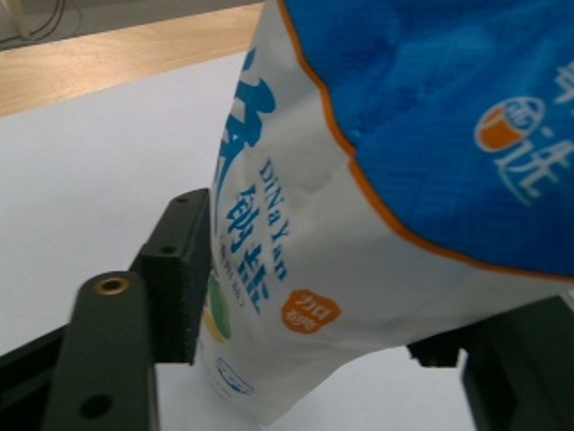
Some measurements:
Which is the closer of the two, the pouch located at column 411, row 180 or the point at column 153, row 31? the pouch located at column 411, row 180
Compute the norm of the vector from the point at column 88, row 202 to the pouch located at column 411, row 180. 20 cm
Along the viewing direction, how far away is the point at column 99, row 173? 22 cm
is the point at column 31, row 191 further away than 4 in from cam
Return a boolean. true
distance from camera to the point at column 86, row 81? 28 cm
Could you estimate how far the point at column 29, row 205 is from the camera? 19 cm
